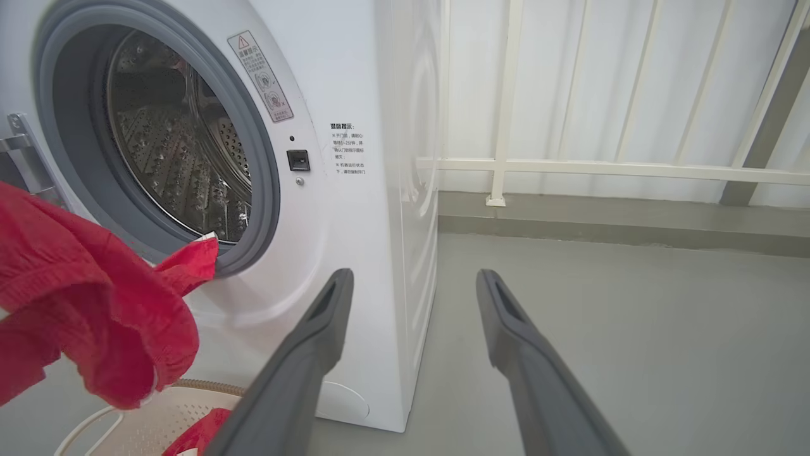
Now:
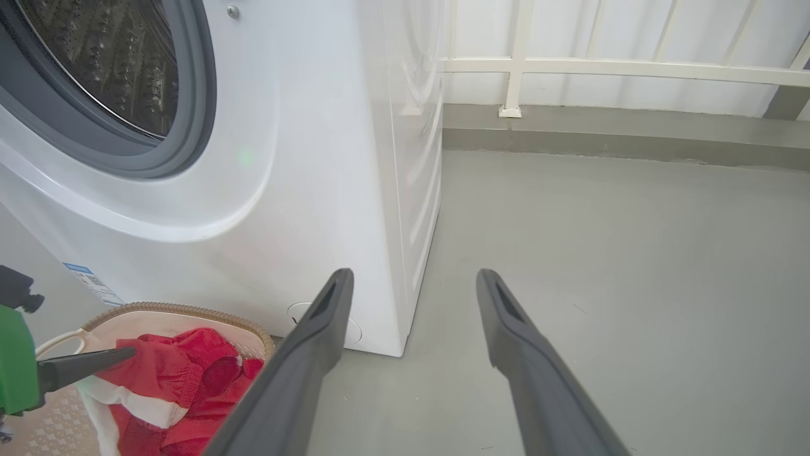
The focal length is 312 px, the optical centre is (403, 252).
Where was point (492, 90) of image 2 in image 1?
[479, 182]
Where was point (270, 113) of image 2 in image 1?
[315, 238]
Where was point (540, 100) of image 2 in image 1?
[522, 189]
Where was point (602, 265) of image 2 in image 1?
[582, 343]
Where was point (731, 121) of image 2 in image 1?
[690, 209]
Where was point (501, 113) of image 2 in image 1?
[488, 202]
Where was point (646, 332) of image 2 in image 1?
[623, 407]
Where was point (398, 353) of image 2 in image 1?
[401, 429]
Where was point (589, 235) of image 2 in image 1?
[570, 315]
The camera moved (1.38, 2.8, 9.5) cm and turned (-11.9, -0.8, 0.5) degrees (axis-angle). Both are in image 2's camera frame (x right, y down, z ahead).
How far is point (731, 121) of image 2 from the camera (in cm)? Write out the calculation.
In image 1: (690, 209)
Lens distortion: too large to triangulate
Depth by eye: about 93.6 cm
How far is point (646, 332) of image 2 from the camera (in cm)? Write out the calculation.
In image 1: (623, 407)
Lens distortion: small
With the camera's turn undone = (623, 407) rotated by (11.9, 0.8, -0.5) degrees = (614, 332)
Disparity in x = 614 - 646 = -32 px
Pixels from centre = 614 - 403 = 211 px
Depth = (focal length * move right - pixels from centre * move ahead) / disparity = (312 * 1.38 - 211 * 9.5) / (-32) = (430.56 - 2004.5) / (-32) = -1573.94 / (-32) = 49.2 cm
